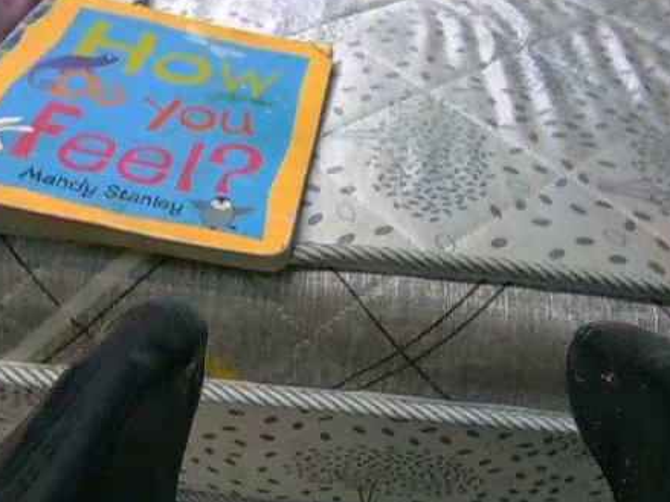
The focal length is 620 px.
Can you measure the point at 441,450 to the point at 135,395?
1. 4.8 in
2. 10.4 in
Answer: 2
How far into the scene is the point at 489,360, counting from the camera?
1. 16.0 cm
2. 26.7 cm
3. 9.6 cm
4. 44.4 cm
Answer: 2
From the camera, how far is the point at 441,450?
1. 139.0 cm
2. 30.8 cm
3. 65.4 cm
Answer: 2
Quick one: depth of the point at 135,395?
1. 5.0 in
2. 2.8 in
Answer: 2
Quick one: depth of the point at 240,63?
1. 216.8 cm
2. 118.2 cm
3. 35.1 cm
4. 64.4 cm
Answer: 3
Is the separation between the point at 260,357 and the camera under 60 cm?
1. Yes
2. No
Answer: 1
